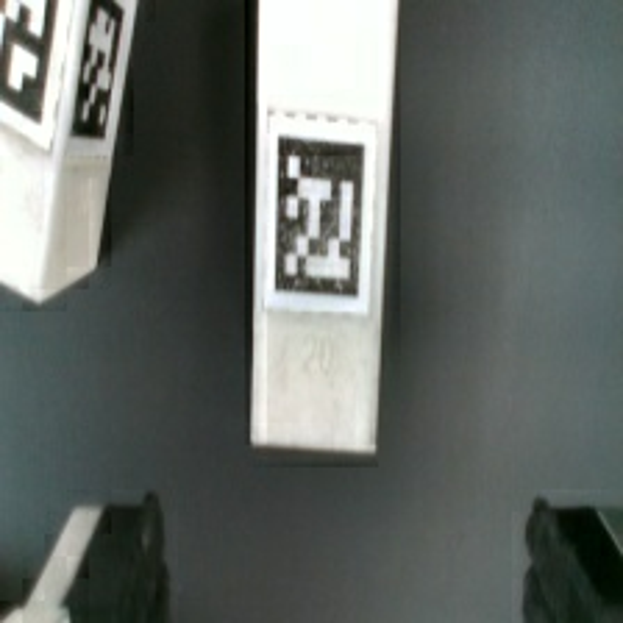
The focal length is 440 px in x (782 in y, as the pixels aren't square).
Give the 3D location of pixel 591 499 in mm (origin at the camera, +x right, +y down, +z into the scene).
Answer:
(93, 37, 148)

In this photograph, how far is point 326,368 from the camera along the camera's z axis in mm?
105

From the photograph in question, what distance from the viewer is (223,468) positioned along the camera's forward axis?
137 millimetres

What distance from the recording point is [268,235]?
10.1 centimetres

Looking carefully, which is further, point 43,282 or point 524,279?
point 524,279

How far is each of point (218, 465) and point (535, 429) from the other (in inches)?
4.03

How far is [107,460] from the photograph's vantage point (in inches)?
5.24

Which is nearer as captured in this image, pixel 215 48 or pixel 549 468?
pixel 215 48

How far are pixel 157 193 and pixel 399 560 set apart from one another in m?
0.100

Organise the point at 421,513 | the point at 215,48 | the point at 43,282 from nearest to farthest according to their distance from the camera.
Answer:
the point at 43,282
the point at 215,48
the point at 421,513

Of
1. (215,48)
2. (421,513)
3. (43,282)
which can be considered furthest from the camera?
(421,513)

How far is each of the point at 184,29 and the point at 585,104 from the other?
4.67 inches

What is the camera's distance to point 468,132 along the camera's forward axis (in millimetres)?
131

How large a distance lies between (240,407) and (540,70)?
10.6 cm

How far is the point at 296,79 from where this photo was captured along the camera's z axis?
9.8cm

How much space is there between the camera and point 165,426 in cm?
13.4

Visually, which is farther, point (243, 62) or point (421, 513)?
point (421, 513)

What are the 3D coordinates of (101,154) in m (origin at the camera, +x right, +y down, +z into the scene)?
(-0.057, -0.023, 0.116)

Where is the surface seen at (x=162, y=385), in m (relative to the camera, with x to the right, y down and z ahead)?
(-0.046, 0.013, 0.132)

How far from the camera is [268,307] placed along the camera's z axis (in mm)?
103

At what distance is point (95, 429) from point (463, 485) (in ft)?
0.378

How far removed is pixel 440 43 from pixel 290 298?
6.4cm

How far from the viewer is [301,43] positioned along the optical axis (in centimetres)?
9.7
